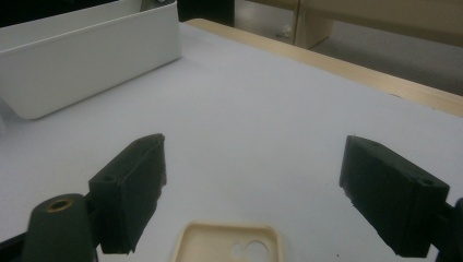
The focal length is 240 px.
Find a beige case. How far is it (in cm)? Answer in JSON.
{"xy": [213, 241], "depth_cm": 19.2}
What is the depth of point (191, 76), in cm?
38.6
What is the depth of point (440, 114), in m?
0.29
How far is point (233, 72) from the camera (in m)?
0.39
